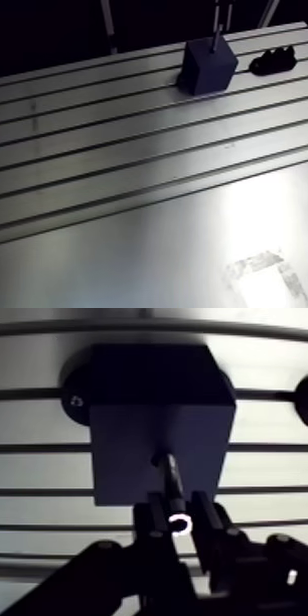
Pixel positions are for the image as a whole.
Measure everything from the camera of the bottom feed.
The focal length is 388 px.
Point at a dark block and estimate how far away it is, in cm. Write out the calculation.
Pixel: (157, 427)
Edges: (85, 424), (233, 424)
Apparent size = 233 - 85 = 148 px
Actual size ~ 7.7 cm
Distance from the camera = focal length * actual size / apparent size = 388 * 7.7 / 148 = 20.2 cm
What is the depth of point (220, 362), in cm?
24.4
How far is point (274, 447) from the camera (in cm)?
29.8
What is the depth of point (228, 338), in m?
0.232
